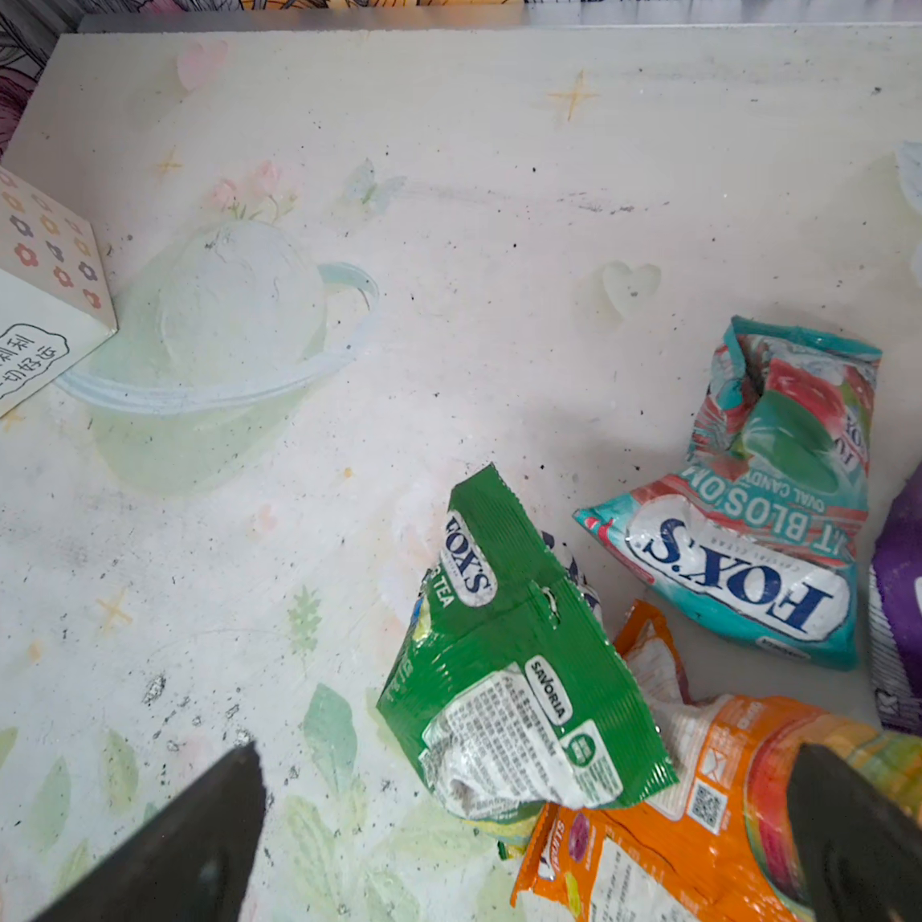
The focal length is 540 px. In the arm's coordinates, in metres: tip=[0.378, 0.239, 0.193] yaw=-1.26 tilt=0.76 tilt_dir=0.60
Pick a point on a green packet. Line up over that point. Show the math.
Green packet: pixel (511, 706)
Where the gripper would land: (594, 700)
Offset right in the picture ≈ -0.027 m
Offset up in the picture ≈ -0.001 m
Picture right, in the arm's axes = (cos(yaw), sin(yaw)) = (cos(-1.26), sin(-1.26)) = (0.306, -0.952)
Picture up, in the arm's axes = (-sin(yaw), cos(yaw)) = (0.952, 0.306)
Move = offset right × picture right + offset up × picture up = -0.027 × (0.306, -0.952) + (-0.001) × (0.952, 0.306) = (-0.009, 0.025) m
New position = tip + move = (0.378, 0.239) + (-0.009, 0.025) = (0.369, 0.264) m
Length of the move = √((-0.009)² + 0.025²) = 0.027 m
Lined up to begin with (within 0.02 m)? 0.027 ≥ 0.02, so no
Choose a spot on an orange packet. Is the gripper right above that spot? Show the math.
Orange packet: pixel (688, 856)
Where the gripper would land: (594, 700)
Offset right in the picture ≈ 0.028 m
Offset up in the picture ≈ -0.048 m
Picture right, in the arm's axes = (cos(yaw), sin(yaw)) = (cos(-1.26), sin(-1.26)) = (0.306, -0.952)
Picture up, in the arm's axes = (-sin(yaw), cos(yaw)) = (0.952, 0.306)
Move = offset right × picture right + offset up × picture up = 0.028 × (0.306, -0.952) + (-0.048) × (0.952, 0.306) = (-0.037, -0.041) m
New position = tip + move = (0.378, 0.239) + (-0.037, -0.041) = (0.341, 0.198) m
Length of the move = √((-0.037)² + (-0.041)²) = 0.055 m
Lined up (within 0.02 m)? 0.055 ≥ 0.02, so no
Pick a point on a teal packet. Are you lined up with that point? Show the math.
Teal packet: pixel (736, 532)
Where the gripper would land: (594, 700)
Offset right in the picture ≈ 0.053 m
Offset up in the picture ≈ 0.054 m
Picture right, in the arm's axes = (cos(yaw), sin(yaw)) = (cos(-1.26), sin(-1.26)) = (0.306, -0.952)
Picture up, in the arm's axes = (-sin(yaw), cos(yaw)) = (0.952, 0.306)
Move = offset right × picture right + offset up × picture up = 0.053 × (0.306, -0.952) + 0.054 × (0.952, 0.306) = (0.068, -0.034) m
New position = tip + move = (0.378, 0.239) + (0.068, -0.034) = (0.446, 0.205) m
Length of the move = √(0.068² + (-0.034)²) = 0.076 m
Lined up (within 0.02 m)? 0.076 ≥ 0.02, so no
